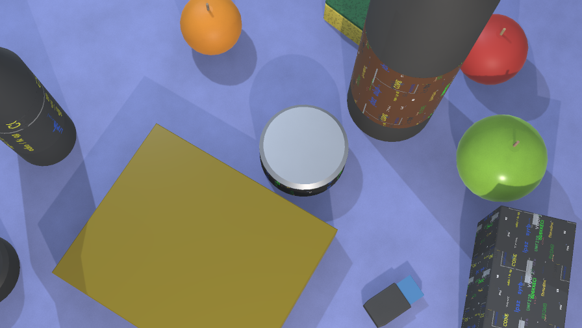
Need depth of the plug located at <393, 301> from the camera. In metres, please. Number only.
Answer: 0.623
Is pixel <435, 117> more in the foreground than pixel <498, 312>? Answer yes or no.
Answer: no
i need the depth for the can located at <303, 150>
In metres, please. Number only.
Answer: 0.639
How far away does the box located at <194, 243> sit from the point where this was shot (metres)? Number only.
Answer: 0.615
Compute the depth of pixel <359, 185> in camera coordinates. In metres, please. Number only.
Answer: 0.666
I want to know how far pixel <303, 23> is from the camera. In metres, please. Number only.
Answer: 0.717
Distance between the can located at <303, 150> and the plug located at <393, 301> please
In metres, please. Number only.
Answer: 0.162
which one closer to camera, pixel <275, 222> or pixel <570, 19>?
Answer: pixel <275, 222>
